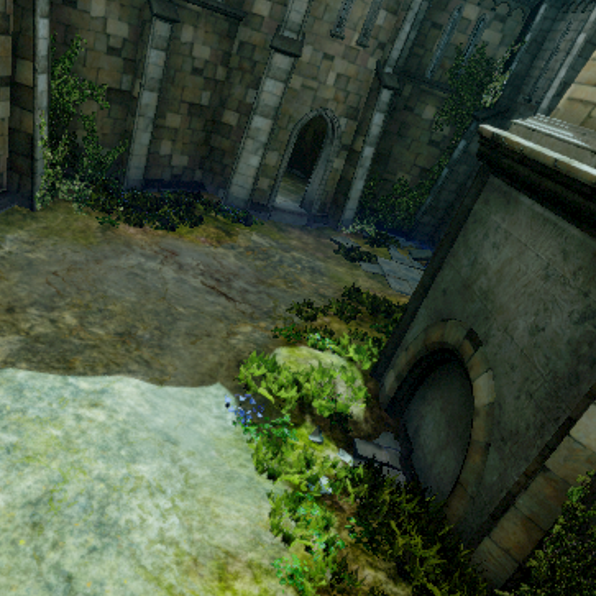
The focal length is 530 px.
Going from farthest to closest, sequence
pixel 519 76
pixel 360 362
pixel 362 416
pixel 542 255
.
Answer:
pixel 519 76, pixel 360 362, pixel 362 416, pixel 542 255

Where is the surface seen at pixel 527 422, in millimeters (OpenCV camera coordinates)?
(2563, 1419, 6391)

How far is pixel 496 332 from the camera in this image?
24.5ft

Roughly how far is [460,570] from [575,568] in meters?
1.20

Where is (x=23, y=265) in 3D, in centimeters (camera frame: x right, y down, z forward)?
(-569, -68, 1023)

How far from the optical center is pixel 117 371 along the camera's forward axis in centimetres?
808

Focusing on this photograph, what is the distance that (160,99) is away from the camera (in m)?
15.3

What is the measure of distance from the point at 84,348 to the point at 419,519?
18.5 feet

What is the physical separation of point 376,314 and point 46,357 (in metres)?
7.73

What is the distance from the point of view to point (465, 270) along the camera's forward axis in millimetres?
8772

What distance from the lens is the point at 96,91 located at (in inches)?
557

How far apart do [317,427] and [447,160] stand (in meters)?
15.5

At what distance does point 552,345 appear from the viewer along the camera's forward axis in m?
6.40

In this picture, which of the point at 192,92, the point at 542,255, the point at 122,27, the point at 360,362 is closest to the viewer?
the point at 542,255

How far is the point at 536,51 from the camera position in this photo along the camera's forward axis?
63.5 ft

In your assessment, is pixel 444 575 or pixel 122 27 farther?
pixel 122 27

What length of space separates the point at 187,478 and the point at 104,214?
9365 mm

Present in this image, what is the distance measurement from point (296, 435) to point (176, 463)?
2365 mm

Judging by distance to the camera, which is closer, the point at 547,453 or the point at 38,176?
the point at 547,453

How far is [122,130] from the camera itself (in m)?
15.4

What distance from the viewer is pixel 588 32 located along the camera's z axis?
633 inches

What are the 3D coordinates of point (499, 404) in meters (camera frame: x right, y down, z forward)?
(2.46, 1.33, 6.95)
